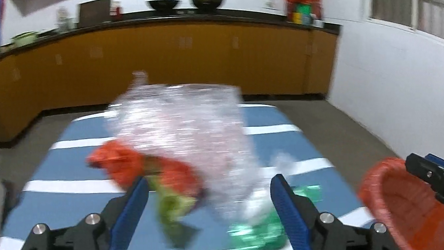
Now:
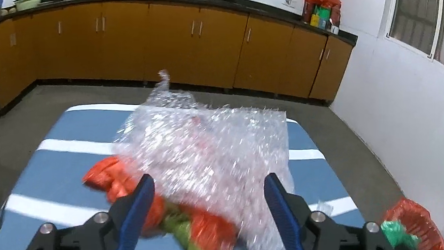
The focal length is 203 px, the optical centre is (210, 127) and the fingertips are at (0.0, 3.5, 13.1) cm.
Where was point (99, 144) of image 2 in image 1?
[99, 139]
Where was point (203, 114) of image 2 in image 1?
[174, 97]
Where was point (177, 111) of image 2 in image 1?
[154, 99]
